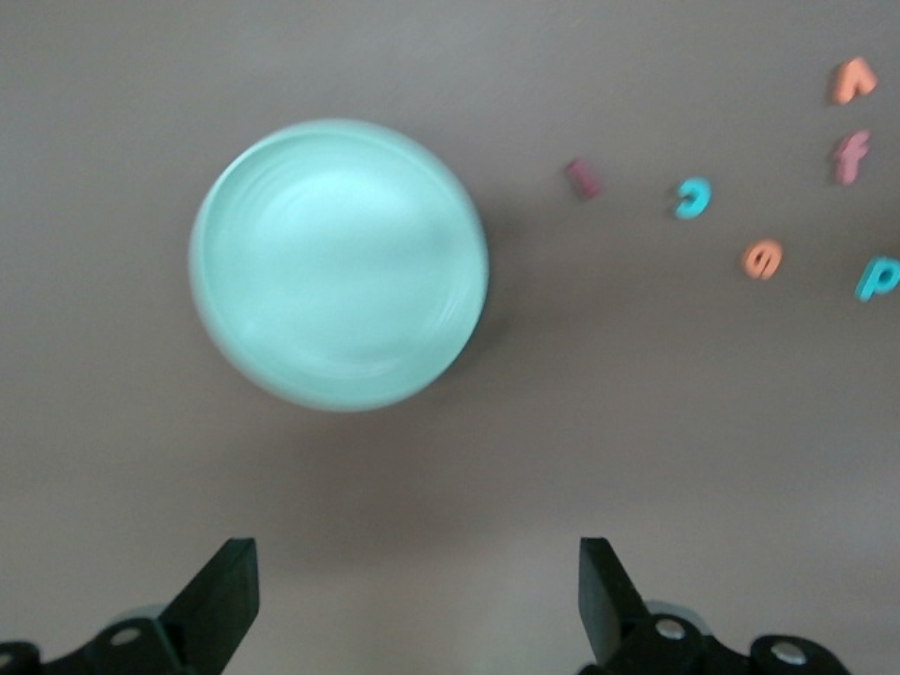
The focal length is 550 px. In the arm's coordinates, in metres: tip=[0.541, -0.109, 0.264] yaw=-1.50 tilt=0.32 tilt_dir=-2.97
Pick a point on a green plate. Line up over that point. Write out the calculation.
Green plate: pixel (341, 265)
Going straight down, the gripper lands at: (427, 294)
Error right in the picture ≈ -0.061 m
Error up in the picture ≈ 0.023 m
Picture right, in the arm's axes = (cos(yaw), sin(yaw)) = (cos(-1.50), sin(-1.50)) = (0.071, -0.997)
Picture up, in the arm's axes = (-sin(yaw), cos(yaw)) = (0.997, 0.071)
Move = error right × picture right + error up × picture up = -0.061 × (0.071, -0.997) + 0.023 × (0.997, 0.071) = (0.019, 0.062) m
Goal = tip + move = (0.541, -0.109) + (0.019, 0.062) = (0.560, -0.047) m
Distance to move = √(0.019² + 0.062²) = 0.065 m
Lined up before the move (within 0.02 m)? 0.065 ≥ 0.02, so no
